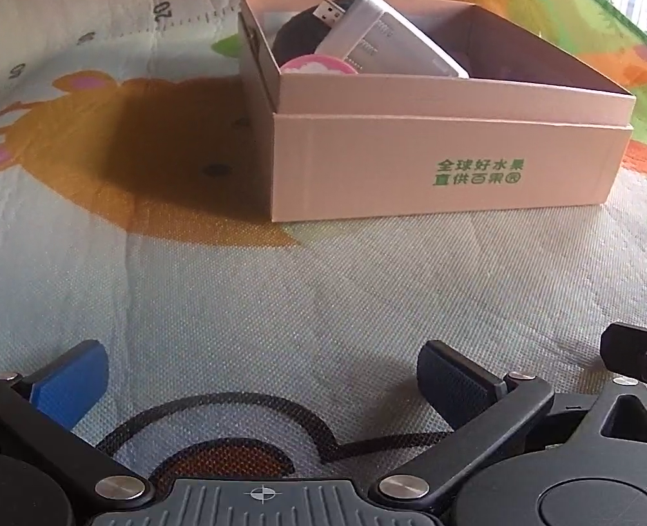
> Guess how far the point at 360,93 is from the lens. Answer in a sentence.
It's roughly 17.8 cm from the lens.
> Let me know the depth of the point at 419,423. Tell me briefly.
Around 14.5 cm.
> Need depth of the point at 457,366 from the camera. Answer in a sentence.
That's 11.8 cm.
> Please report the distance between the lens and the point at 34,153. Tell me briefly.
Roughly 22.4 cm.
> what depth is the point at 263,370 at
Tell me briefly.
Maybe 15.5 cm.
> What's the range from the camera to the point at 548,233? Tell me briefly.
Roughly 22.5 cm from the viewpoint.
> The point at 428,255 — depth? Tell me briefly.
Somewhere near 20.6 cm.
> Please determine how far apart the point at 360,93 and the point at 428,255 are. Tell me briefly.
Best guess: 7.4 cm.
